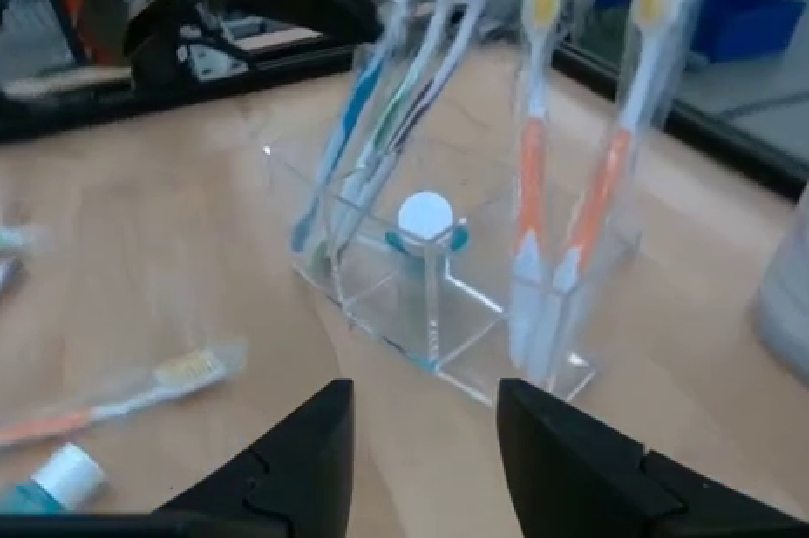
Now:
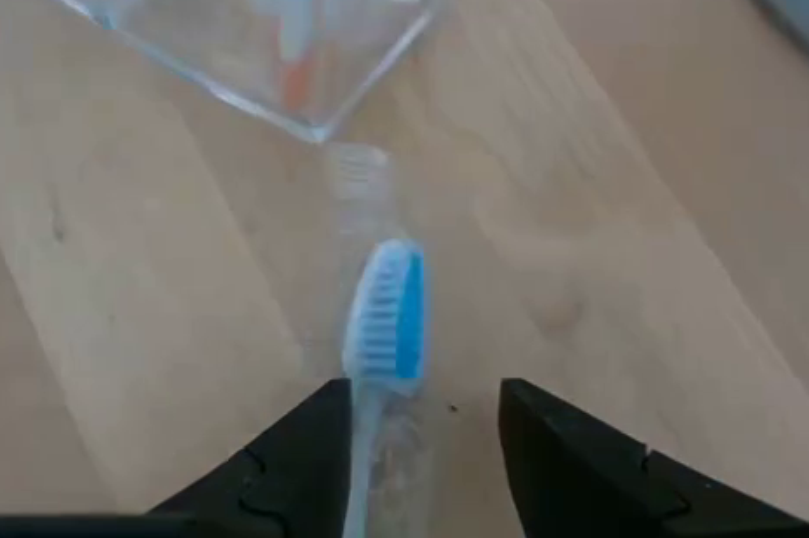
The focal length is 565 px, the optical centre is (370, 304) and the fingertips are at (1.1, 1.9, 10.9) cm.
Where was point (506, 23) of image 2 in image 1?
[638, 376]
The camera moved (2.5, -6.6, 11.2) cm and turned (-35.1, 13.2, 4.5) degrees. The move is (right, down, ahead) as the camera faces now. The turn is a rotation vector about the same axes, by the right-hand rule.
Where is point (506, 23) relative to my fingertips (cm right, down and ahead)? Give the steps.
Same point in image 1: (638, 376)
Lens distortion: small, but the point shifts too little to triangulate reliably
Depth by eye ~ 13.8 cm
Right of the camera = (x - centre x) * depth / focal length = (506 - 370) * 13.8 / 565 = 3.3 cm
Down from the camera = (y - centre y) * depth / focal length = (23 - 304) * 13.8 / 565 = -6.9 cm
Offset = (right, down, depth) - fingertips = (3.3, -6.9, 13.8) - (1.1, 1.9, 10.9) = (2.2, -8.8, 2.9) cm
Would the fingertips close on that exact spot? no
